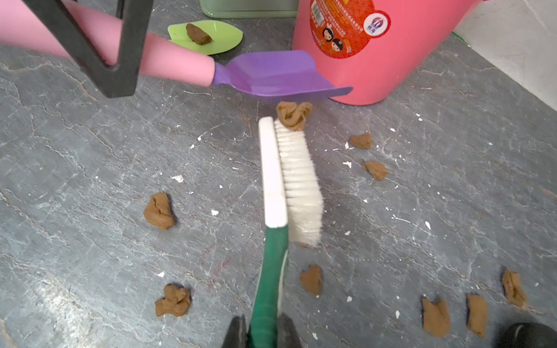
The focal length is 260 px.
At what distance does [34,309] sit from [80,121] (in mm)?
172

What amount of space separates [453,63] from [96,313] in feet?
1.90

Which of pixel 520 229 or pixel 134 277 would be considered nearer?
pixel 134 277

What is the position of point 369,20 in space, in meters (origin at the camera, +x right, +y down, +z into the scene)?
(0.084, -0.133, 0.248)

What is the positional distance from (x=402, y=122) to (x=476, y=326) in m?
0.24

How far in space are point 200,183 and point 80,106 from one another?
15.8 cm

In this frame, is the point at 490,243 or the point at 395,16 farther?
the point at 490,243

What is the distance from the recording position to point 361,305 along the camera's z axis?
9.99 inches

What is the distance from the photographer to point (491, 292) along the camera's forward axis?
290 mm

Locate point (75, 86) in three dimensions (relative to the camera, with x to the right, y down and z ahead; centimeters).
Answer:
(-23.2, -9.3, 28.4)

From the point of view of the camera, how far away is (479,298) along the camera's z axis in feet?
0.91

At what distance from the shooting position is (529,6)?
1.423ft

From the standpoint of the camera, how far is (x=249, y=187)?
27.8 centimetres

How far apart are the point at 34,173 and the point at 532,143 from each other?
0.64m

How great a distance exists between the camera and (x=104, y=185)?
0.807ft

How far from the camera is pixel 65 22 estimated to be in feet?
0.34

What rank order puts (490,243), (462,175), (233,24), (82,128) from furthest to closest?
(233,24), (462,175), (490,243), (82,128)

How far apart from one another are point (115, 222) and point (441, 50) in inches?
21.37

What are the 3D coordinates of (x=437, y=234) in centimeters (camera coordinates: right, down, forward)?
(18.3, 6.6, 30.6)

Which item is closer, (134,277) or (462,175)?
(134,277)

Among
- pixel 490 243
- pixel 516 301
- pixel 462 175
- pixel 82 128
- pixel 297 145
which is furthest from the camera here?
pixel 462 175

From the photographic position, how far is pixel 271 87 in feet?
0.59

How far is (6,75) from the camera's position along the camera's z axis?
0.891ft
